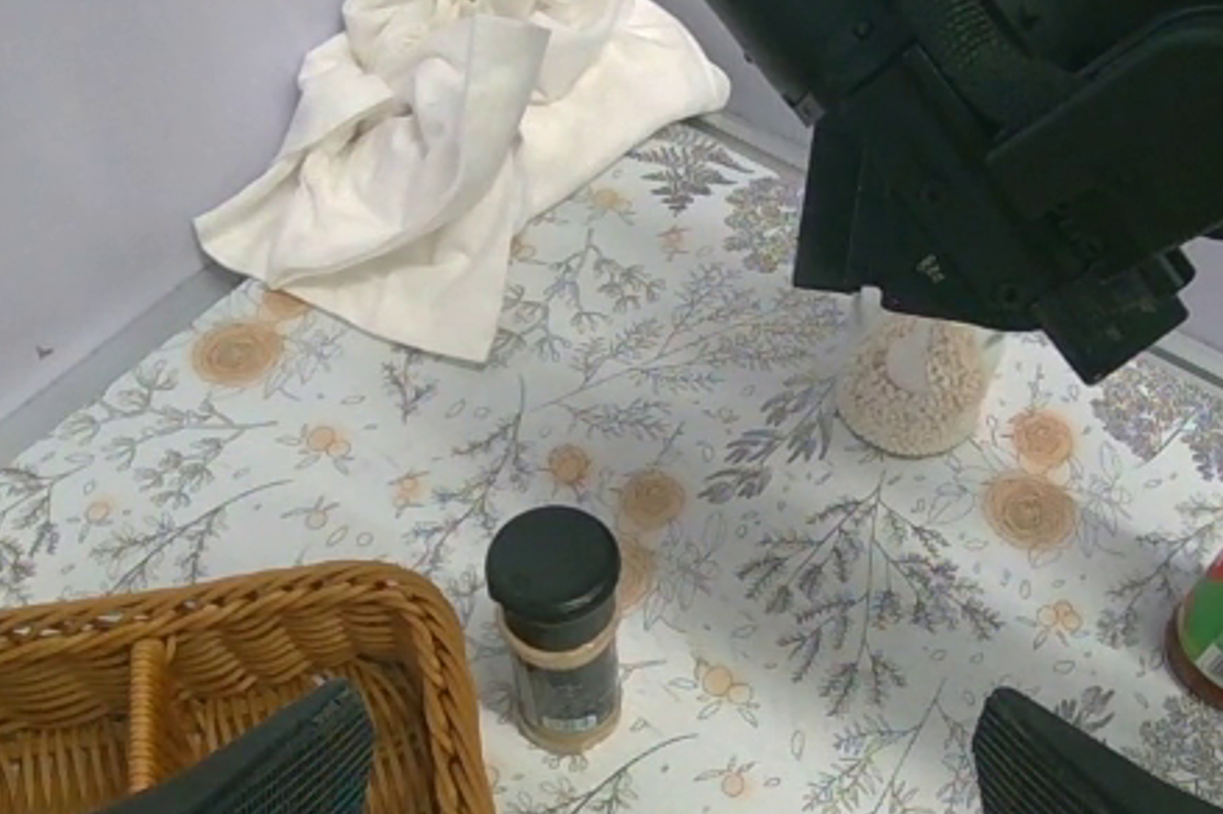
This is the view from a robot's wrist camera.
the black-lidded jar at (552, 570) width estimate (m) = 0.03
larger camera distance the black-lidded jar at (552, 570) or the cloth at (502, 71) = cloth
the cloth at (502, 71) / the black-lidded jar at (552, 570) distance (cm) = 26
